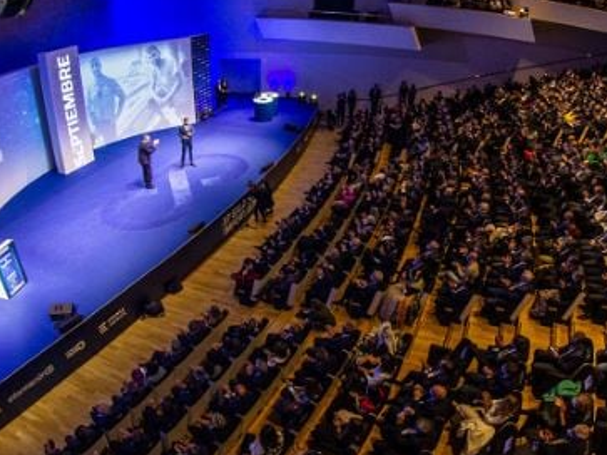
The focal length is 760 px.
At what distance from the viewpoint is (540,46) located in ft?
79.3

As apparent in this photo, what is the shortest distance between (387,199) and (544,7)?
1191 cm

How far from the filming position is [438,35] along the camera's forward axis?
80.1ft

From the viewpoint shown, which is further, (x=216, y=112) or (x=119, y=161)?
(x=216, y=112)

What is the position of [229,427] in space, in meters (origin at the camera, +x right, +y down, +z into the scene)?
(-0.75, 2.12, 8.26)

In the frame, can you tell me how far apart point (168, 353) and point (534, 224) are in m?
7.04

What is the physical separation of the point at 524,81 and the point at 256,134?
378 inches

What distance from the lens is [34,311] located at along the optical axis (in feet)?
38.2

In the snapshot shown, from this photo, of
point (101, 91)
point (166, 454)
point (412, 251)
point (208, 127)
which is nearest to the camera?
point (166, 454)

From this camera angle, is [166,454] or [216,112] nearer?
[166,454]

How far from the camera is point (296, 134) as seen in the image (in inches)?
813

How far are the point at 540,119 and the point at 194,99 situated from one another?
938 cm

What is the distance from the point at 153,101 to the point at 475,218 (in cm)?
1063

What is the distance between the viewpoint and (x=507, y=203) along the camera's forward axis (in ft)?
41.9

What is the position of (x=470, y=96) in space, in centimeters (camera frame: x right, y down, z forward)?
(486, -383, 2153)

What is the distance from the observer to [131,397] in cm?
891

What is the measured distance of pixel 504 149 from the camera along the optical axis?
16.2 metres

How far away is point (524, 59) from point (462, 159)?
10117 mm

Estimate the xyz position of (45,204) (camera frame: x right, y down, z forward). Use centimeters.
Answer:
(-485, -43, 1561)

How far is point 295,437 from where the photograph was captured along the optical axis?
805 cm

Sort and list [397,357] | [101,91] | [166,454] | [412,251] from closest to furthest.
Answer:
[166,454]
[397,357]
[412,251]
[101,91]

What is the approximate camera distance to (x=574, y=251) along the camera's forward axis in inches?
426

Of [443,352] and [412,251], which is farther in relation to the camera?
[412,251]
